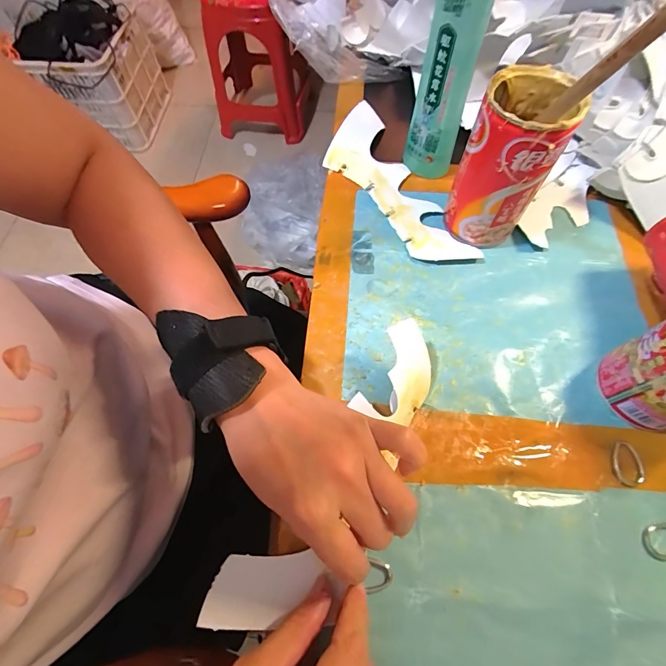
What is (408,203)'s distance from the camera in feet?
1.155

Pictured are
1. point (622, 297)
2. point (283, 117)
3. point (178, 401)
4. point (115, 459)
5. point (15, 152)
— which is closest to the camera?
point (15, 152)

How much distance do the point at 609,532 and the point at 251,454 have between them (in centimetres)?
23.5

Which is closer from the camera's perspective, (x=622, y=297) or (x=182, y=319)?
(x=182, y=319)

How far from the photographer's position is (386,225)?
0.348 meters

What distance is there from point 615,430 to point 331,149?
35.9 centimetres

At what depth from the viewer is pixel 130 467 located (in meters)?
0.278

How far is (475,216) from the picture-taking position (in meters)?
0.302

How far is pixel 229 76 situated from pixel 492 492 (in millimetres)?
1687

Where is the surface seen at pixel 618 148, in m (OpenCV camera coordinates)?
(0.242, -0.156, 0.306)

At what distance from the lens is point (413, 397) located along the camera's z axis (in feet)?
0.865

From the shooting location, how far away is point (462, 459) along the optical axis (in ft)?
0.842

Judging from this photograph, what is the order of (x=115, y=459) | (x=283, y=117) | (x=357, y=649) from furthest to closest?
1. (x=283, y=117)
2. (x=115, y=459)
3. (x=357, y=649)

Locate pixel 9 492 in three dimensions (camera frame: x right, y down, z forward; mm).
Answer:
(-147, 73, 166)

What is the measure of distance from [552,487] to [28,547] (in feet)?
1.051

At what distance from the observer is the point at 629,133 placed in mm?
297

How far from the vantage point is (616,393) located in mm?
253

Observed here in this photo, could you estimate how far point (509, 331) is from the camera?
0.969ft

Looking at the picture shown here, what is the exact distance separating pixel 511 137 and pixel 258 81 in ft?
5.533

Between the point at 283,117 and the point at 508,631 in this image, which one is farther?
the point at 283,117

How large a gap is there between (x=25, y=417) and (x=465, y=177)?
0.320 meters

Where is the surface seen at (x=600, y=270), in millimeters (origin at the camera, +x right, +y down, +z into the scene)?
(231, -54, 311)

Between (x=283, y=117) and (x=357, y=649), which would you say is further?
(x=283, y=117)
